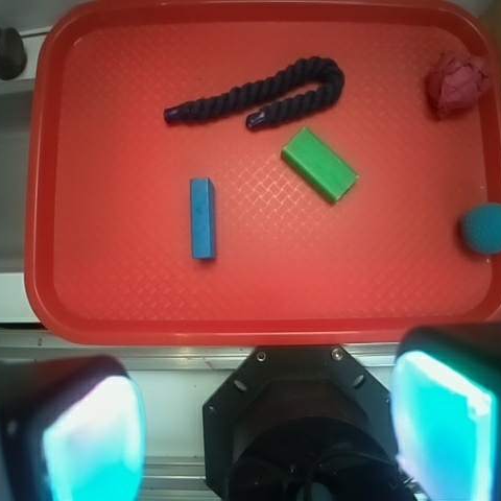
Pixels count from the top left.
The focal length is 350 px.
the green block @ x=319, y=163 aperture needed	32 millimeters.
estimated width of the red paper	49 millimeters.
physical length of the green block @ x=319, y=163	61 millimeters.
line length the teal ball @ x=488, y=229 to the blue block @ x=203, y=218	224 millimeters.
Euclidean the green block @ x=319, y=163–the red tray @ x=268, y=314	130 millimeters.
